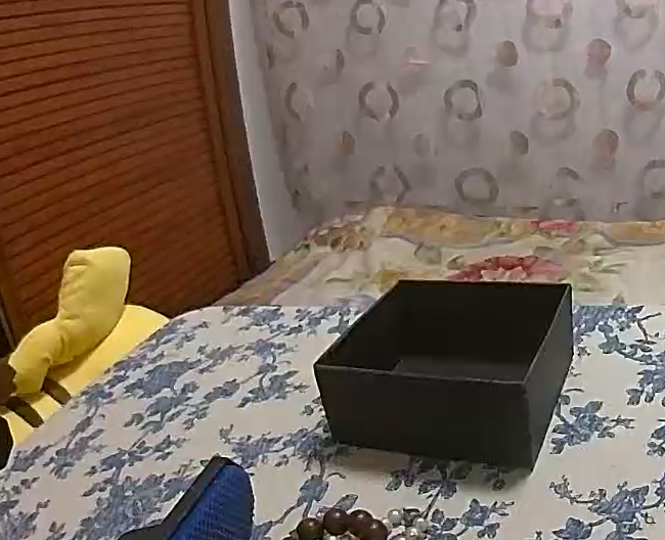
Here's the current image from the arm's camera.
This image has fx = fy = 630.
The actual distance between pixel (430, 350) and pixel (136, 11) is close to 109.0 cm.
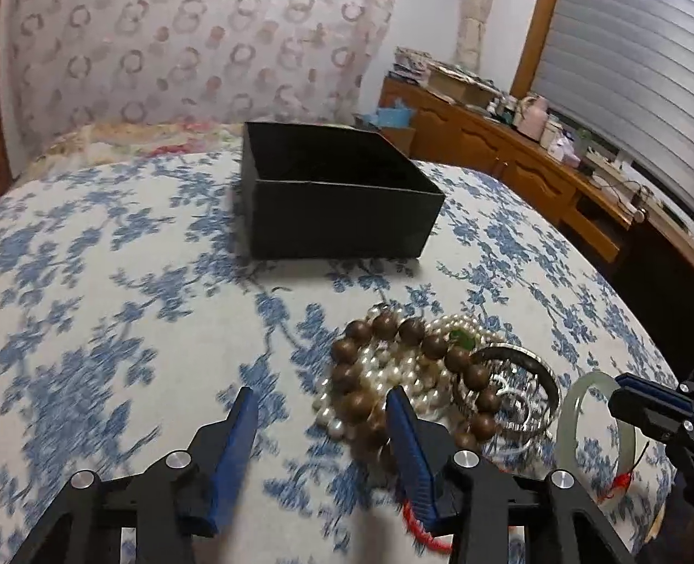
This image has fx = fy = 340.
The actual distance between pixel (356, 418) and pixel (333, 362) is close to 3.1 cm.
